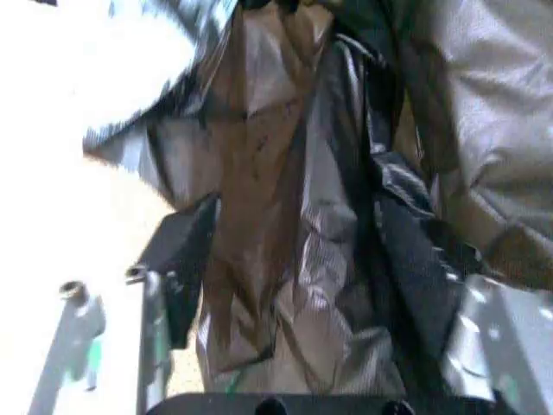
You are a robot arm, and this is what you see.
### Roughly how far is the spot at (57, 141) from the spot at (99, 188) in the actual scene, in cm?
7.2 centimeters

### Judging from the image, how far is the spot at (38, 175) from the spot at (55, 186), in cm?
2.3 centimeters

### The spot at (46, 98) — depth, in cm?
35.7 centimeters

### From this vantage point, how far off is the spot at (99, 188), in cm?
34.2 centimeters

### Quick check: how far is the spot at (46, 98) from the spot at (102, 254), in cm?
17.9 centimeters

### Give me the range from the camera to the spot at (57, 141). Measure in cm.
34.6 centimeters

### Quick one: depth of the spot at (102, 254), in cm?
32.3 centimeters

